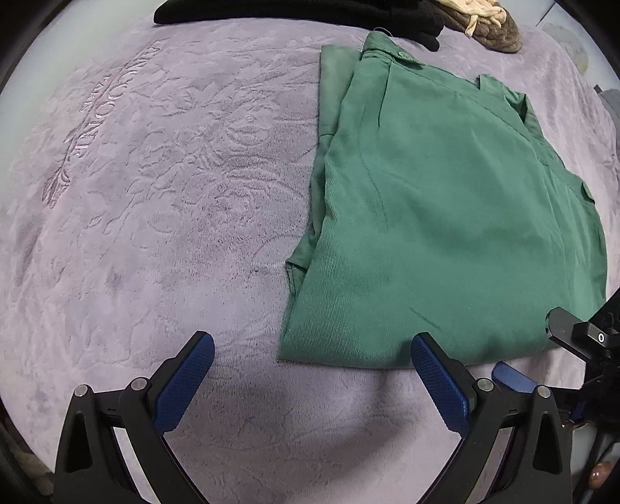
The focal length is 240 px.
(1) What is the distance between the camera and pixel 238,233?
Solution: About 14 centimetres
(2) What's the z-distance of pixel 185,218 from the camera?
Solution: About 13 centimetres
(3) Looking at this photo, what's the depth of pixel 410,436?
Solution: About 12 centimetres
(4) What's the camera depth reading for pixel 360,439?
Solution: About 12 centimetres
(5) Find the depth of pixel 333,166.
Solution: About 13 centimetres
